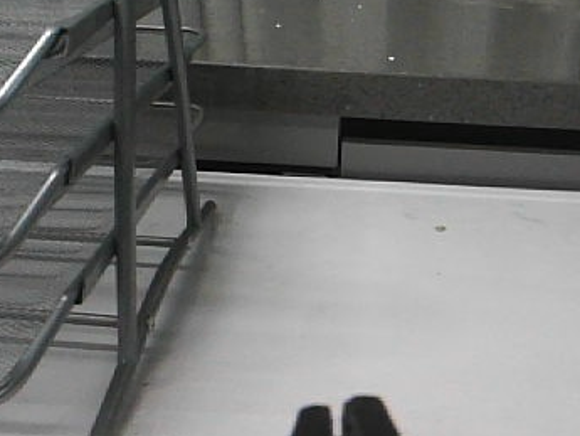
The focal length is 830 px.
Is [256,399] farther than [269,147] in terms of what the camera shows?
No

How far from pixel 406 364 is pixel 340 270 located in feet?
0.370

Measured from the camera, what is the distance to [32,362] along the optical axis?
0.358 meters

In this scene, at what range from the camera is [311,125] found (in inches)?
26.87

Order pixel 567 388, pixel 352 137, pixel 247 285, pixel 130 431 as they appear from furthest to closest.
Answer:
pixel 352 137, pixel 247 285, pixel 567 388, pixel 130 431

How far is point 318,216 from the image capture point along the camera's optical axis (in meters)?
0.630

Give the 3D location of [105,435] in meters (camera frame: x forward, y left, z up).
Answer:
(0.387, 0.085, -0.100)

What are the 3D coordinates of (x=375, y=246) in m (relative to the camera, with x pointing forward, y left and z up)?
(0.585, -0.061, -0.020)

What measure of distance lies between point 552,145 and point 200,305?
33.9 centimetres

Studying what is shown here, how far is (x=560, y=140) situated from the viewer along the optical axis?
2.220 ft

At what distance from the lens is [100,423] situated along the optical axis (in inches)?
15.48

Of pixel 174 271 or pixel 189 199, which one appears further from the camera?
pixel 189 199

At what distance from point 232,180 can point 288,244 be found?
0.400ft

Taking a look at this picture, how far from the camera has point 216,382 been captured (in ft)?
1.438

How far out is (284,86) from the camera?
2.190 ft

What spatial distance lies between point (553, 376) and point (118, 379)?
0.232 metres

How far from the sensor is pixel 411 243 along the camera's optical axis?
0.592 meters

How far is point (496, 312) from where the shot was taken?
507mm

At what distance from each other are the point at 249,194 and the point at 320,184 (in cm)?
6.3

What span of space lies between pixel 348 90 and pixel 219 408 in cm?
32.3

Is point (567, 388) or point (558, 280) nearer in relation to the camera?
point (567, 388)

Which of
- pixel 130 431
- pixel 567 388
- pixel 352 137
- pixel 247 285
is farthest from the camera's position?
pixel 352 137

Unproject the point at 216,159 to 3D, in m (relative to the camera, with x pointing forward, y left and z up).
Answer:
(0.710, 0.063, 0.050)
